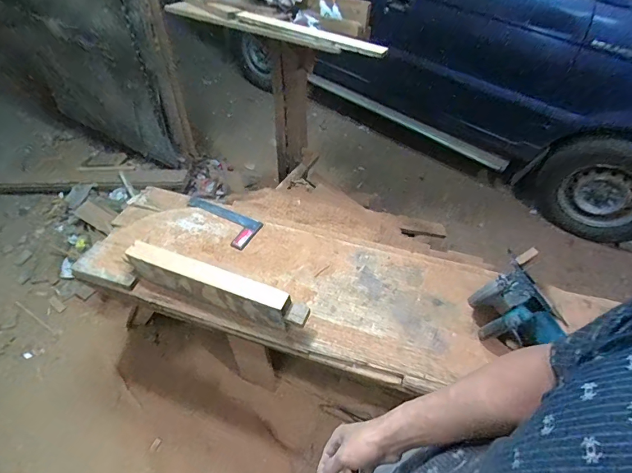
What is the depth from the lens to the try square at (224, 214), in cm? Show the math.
Edges: (187, 204), (256, 234)
Physical size across the line of sight ≈ 24.7 cm
Apparent size = √((256 − 187)² + (234 − 204)²) = 75 px
Focal length ≈ 380 px
Depth = focal length × physical size / apparent size = 380 × 24.7 / 75 = 125.1 cm
